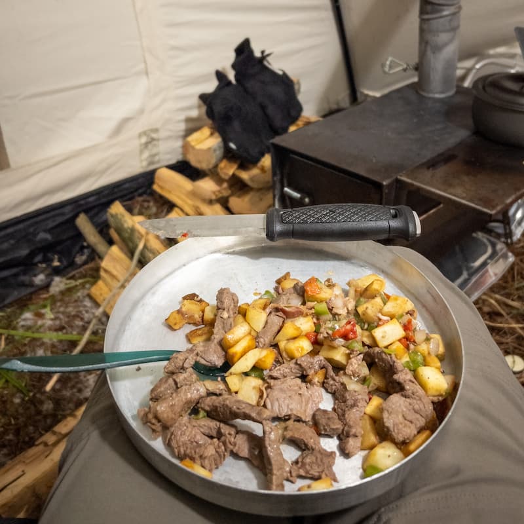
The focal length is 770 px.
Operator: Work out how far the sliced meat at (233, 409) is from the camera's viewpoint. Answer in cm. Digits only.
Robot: 53.1
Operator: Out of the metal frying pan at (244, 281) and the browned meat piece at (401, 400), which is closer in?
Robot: browned meat piece
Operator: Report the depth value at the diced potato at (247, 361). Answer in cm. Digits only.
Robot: 57.1
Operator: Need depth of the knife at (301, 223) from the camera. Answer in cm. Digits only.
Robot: 60.0
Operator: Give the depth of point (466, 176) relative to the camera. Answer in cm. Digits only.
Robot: 82.1
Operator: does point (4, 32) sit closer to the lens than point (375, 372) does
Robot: nope
